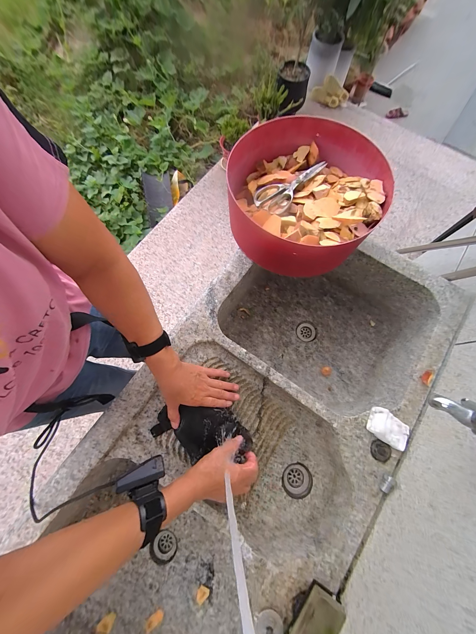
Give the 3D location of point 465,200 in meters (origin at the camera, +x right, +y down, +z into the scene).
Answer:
(1.671, -0.857, 1.613)

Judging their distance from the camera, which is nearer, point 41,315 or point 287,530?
point 41,315

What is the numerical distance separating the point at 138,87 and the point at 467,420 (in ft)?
8.996

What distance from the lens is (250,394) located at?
0.523m

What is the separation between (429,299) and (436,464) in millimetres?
372

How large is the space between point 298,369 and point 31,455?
1435 mm

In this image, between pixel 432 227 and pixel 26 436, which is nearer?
pixel 26 436

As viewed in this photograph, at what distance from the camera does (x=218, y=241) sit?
4.723 ft

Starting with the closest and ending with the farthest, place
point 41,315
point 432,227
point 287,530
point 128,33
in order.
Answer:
point 41,315, point 287,530, point 432,227, point 128,33

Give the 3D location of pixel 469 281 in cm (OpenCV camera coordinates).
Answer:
(59.9, -9.2, 56.8)

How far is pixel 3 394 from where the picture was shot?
0.214m

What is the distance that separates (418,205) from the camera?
1.604m

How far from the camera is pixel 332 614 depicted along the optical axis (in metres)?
0.346

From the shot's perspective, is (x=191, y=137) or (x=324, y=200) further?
(x=191, y=137)

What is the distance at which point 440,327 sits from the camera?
20.04 inches

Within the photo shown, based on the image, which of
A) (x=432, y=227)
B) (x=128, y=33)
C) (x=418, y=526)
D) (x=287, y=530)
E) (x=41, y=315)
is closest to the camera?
(x=41, y=315)

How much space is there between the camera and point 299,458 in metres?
0.512

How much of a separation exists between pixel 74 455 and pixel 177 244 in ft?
4.090

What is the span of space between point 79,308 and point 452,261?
3.567ft

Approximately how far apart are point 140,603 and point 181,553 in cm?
12.7

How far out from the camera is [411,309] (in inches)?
23.97

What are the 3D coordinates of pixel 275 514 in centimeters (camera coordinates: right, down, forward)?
(8.2, 43.1, 47.8)

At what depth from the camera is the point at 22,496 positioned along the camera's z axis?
3.438ft
